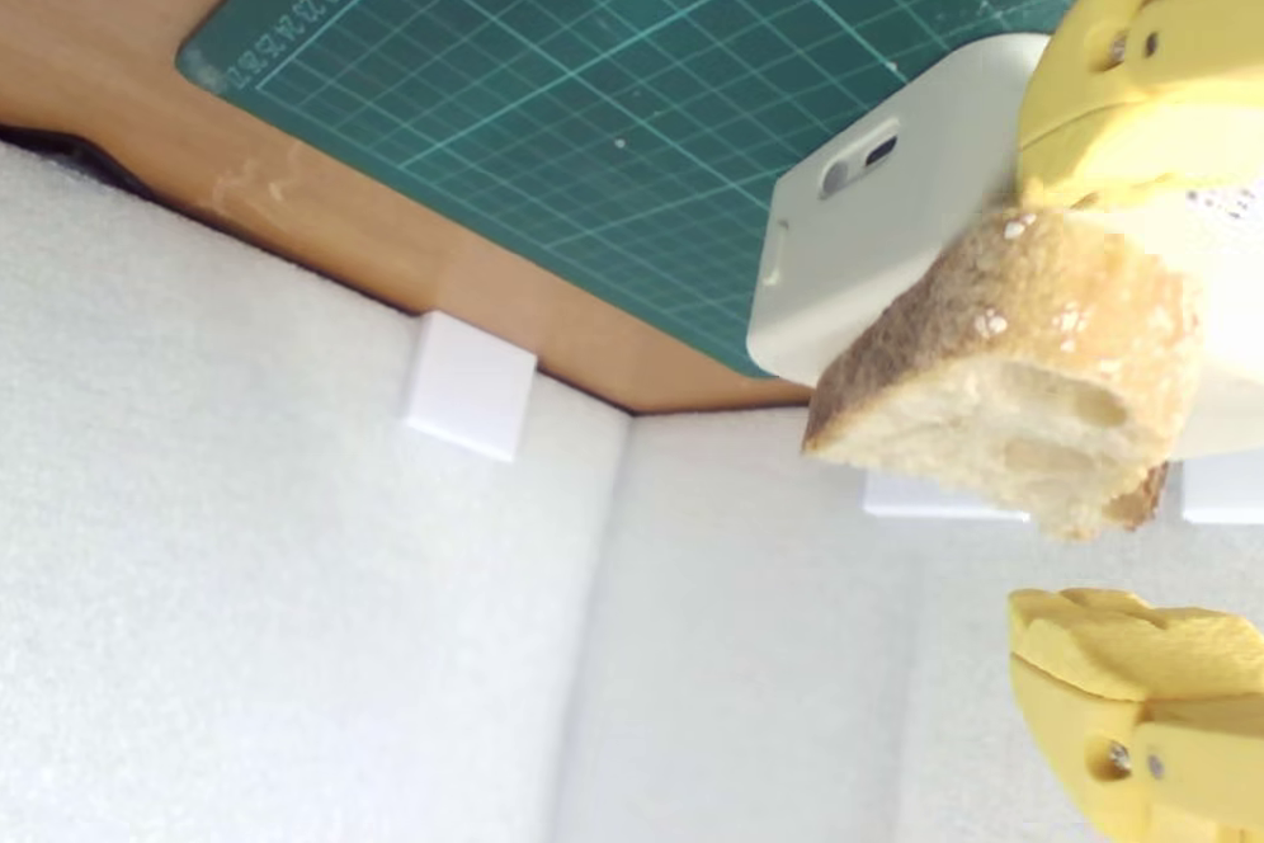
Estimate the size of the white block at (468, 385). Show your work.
Real size ≈ 6.7 cm
Endpoints: (455, 442), (482, 332)
Apparent size = sqrt((482 - 455)^2 + (442 - 332)^2) = 113 px
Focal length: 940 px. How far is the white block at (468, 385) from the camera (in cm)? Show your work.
Distance = focal length * real size / apparent size = 940 * 6.7 / 113 = 55.7 cm
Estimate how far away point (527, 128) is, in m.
0.325
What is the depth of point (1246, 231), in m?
0.238
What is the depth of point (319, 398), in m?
0.502
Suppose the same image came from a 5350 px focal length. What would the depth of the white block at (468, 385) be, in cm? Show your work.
Distance = focal length * real size / apparent size = 5350 * 6.7 / 113 = 317.2 cm
